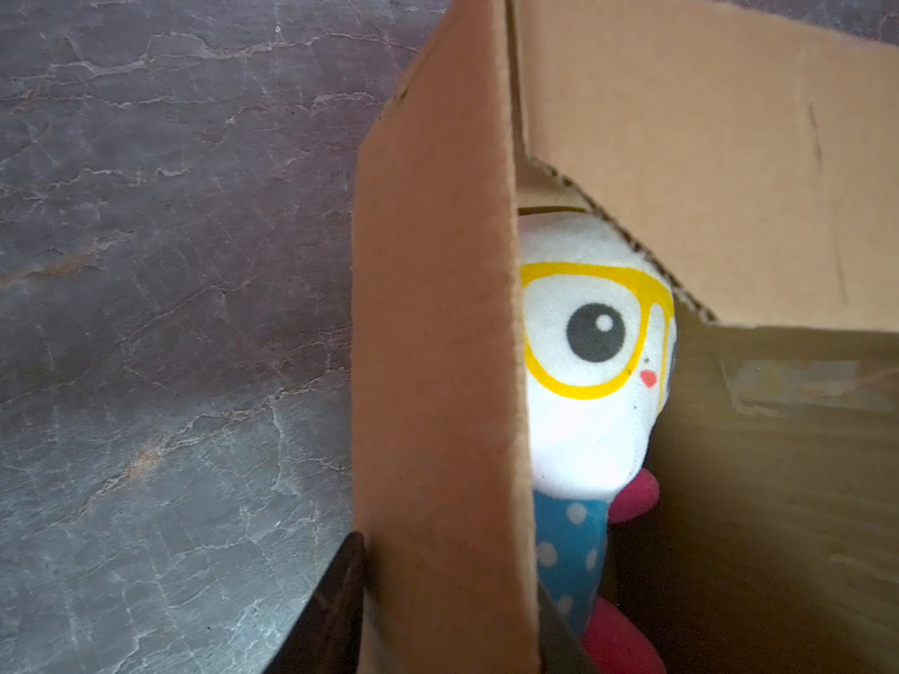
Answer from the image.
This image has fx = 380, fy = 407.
If the plush doll at [599, 345] gets towed away from the middle of the image, which side goes first, left or right?
Right

If this photo were printed on thin paper, held up to a light and viewed from the back, on which side would the box at [768, 144] be: right or left?
Left

